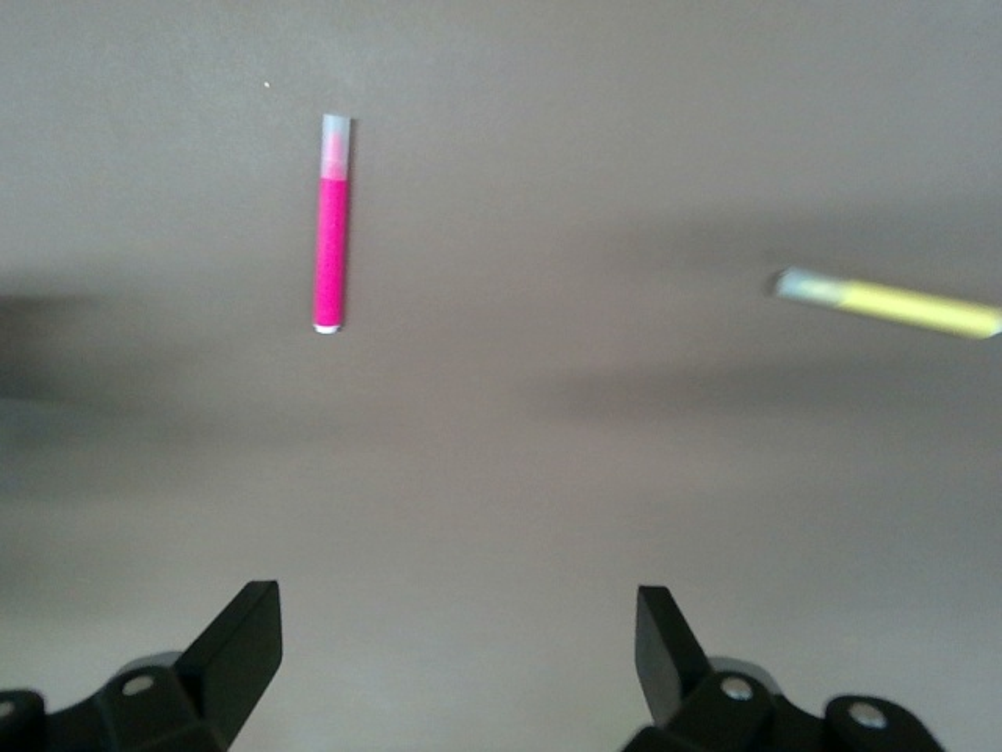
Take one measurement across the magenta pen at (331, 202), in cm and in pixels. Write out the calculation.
True span ≈ 13.1 cm
Edge pixels: (327, 333), (335, 117)
Span in pixels = √((335 - 327)² + (333 - 117)²) = 216 px
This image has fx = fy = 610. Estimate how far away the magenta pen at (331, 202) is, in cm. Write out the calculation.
Depth = focal length × true span / span in pixels = 610 × 13.1 / 216 = 37.0 cm
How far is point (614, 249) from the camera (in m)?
0.37
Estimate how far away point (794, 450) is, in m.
0.41
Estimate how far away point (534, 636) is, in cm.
49.1
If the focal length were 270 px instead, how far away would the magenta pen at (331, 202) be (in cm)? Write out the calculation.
Depth = focal length × true span / span in pixels = 270 × 13.1 / 216 = 16.4 cm
